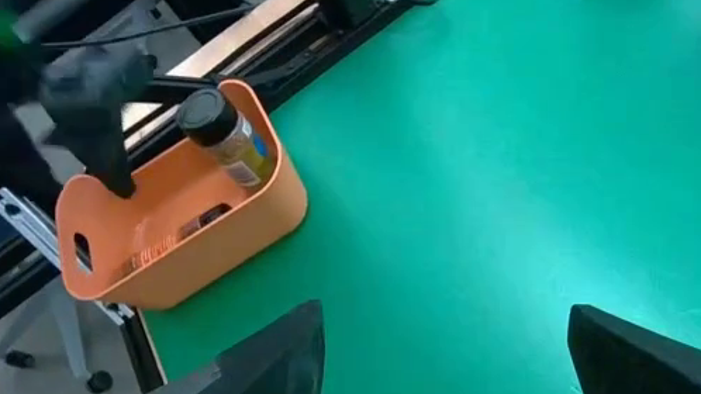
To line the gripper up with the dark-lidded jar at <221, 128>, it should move 6.1 inches left and 0.6 inches up.
